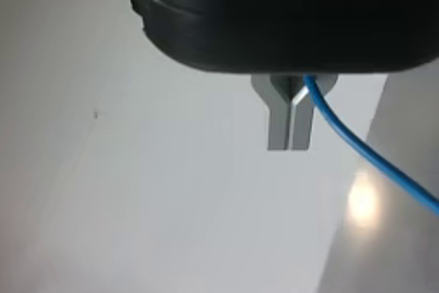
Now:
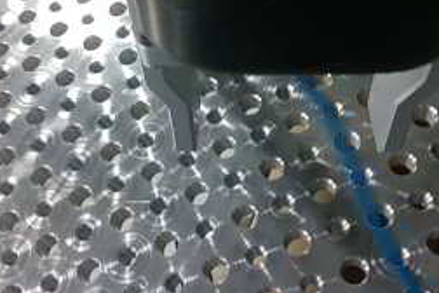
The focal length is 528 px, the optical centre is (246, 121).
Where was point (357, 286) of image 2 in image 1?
out of view
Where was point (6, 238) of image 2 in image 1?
out of view
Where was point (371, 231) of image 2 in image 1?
out of view
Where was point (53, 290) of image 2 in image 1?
out of view
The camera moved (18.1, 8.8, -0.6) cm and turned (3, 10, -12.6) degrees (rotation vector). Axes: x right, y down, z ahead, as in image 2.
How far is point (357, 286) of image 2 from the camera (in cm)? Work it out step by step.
Match in image 1: out of view, so can't triangulate
Depth ≈ 16.5 cm
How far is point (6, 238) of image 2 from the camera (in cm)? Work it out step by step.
Match in image 1: out of view, so can't triangulate
Depth ≈ 19.6 cm
